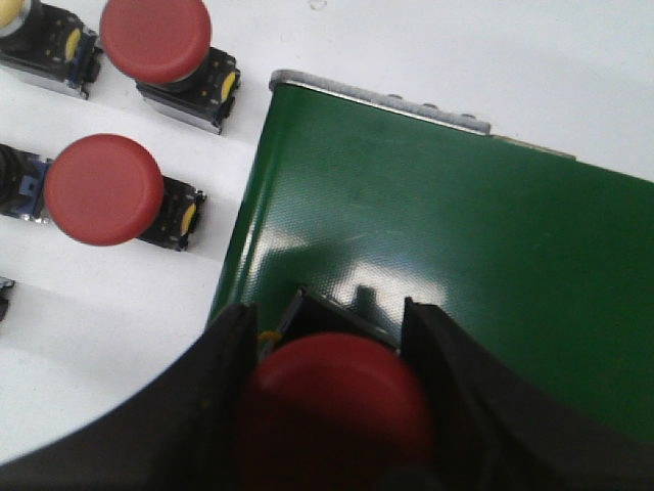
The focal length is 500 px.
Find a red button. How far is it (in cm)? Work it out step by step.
Location: (105, 181)
Endpoints: (50, 214), (156, 166)
Size in the image = √((156 - 50)² + (214 - 166)²) = 116 px
True size ≈ 3.8 cm
Distance = focal length × true size / size in the image = 500 × 3.8 / 116 = 16.4 cm
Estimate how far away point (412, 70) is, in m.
0.25
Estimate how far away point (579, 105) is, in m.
0.26
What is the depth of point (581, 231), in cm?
17.7
